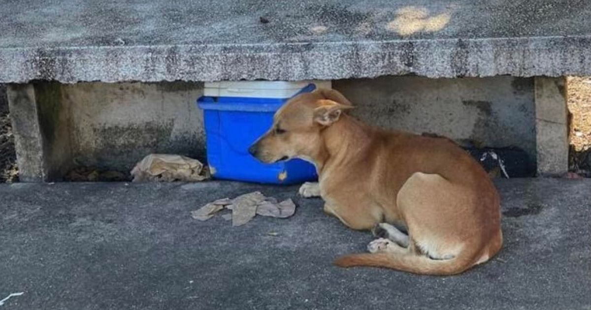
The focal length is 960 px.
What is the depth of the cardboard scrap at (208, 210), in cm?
546.1
